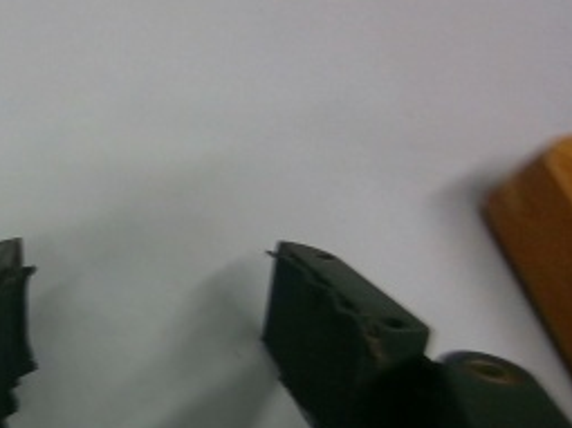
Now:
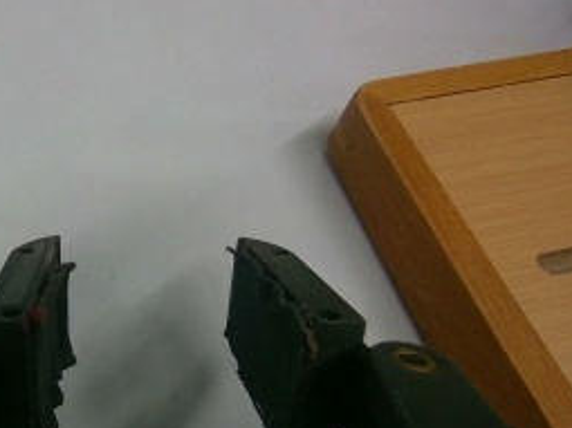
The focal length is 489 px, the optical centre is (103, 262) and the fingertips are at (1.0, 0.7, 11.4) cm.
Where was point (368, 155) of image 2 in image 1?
[556, 227]
